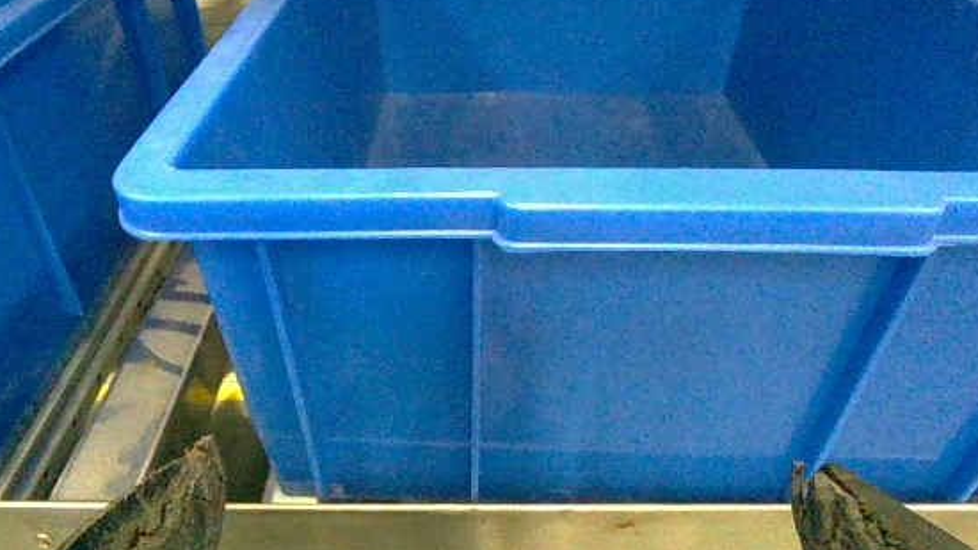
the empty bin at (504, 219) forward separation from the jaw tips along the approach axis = 0.101 m
